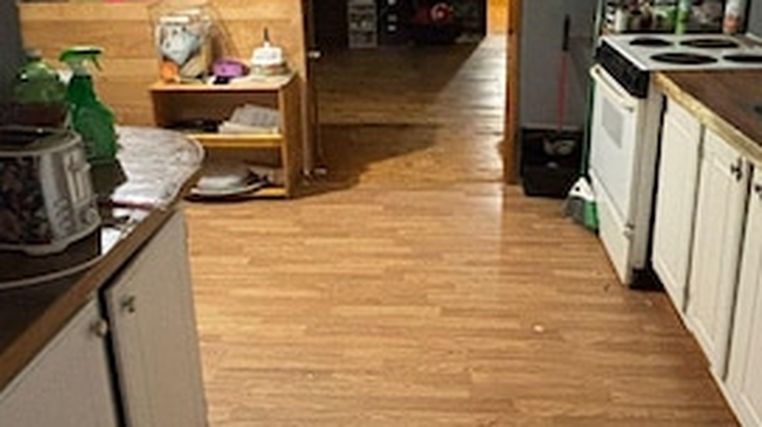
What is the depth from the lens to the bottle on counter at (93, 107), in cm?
156.8
